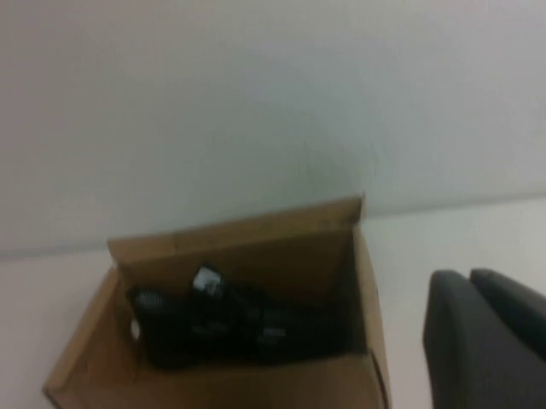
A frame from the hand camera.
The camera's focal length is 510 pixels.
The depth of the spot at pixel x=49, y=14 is seventy-two centimetres.
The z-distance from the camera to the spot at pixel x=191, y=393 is forty-eight centimetres.
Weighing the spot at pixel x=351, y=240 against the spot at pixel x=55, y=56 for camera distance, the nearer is the spot at pixel x=351, y=240.
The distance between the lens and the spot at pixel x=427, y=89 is seventy centimetres.
